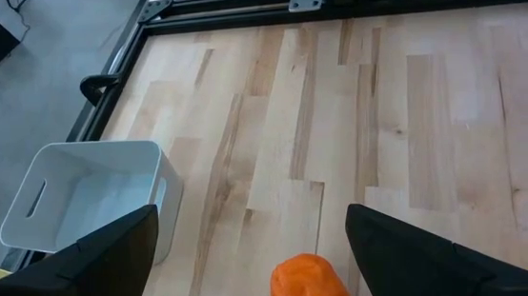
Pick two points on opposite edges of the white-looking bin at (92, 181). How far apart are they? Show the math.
Physical span ~ 21.0 cm
Opposite edges: (19, 188), (178, 204)
Span in the image = sqrt((178 - 19)**2 + (204 - 188)**2) = 160 px
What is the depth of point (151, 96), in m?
0.520
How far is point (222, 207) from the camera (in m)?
0.385
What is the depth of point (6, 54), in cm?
260.7
